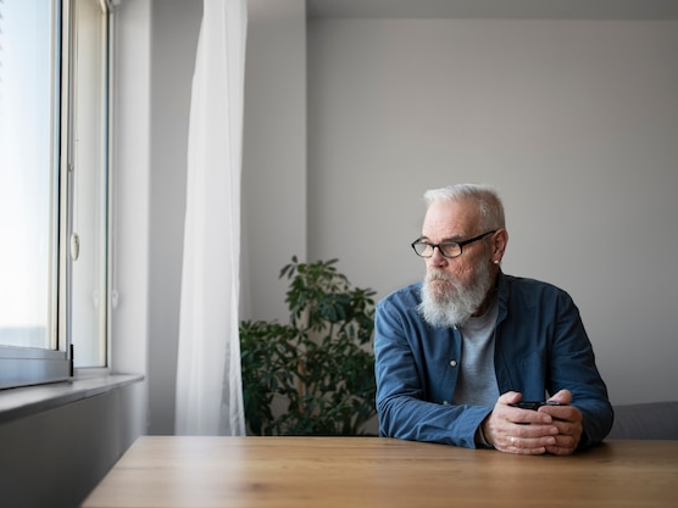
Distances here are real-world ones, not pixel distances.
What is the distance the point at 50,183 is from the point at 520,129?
3185 millimetres

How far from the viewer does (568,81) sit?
5.05m

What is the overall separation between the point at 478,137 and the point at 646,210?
1068mm

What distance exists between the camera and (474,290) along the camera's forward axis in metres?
2.39

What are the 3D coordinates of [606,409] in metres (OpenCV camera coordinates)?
(0.62, 0.36, 2.02)

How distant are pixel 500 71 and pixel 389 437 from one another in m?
3.43

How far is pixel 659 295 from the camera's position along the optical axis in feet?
16.4

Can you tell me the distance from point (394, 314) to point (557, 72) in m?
3.11

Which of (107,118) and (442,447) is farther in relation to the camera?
(107,118)

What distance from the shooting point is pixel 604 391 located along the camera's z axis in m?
2.20

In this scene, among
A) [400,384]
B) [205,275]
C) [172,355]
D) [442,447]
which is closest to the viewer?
[442,447]

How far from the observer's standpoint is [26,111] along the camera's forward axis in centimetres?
218

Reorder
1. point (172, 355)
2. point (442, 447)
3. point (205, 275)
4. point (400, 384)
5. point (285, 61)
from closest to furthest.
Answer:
point (442, 447) < point (400, 384) < point (205, 275) < point (172, 355) < point (285, 61)

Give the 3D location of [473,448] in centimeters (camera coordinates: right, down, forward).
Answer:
(28, 41, 181)

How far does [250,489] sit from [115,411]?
60.4 inches

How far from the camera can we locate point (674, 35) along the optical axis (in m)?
5.10

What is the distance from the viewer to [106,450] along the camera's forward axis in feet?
8.30

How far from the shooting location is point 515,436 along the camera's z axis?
1.74 m

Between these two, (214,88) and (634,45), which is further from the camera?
(634,45)

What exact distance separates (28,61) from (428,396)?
1.39 meters

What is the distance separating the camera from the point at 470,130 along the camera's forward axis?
16.3ft

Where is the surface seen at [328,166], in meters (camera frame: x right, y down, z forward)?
(-0.06, -0.50, 4.93)
